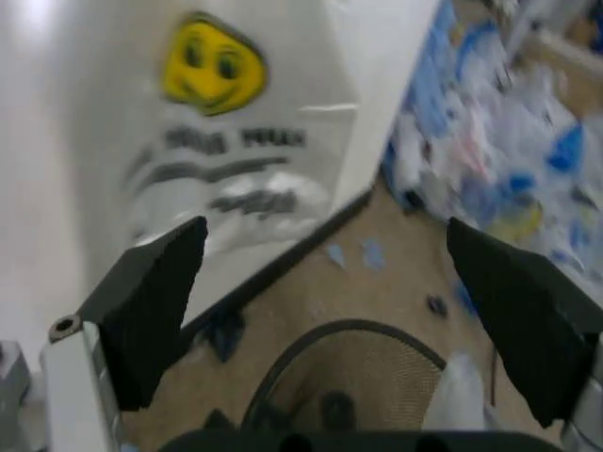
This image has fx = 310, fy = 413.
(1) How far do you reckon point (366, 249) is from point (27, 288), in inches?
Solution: About 24.7 inches.
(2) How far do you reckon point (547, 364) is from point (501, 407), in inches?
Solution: About 26.2 inches.
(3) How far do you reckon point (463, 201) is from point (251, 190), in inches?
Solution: About 27.6 inches.
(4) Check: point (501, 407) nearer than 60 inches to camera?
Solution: Yep
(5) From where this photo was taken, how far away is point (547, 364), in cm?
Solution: Its depth is about 8.1 centimeters.
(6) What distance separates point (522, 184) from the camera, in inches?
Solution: Depth: 31.6 inches.
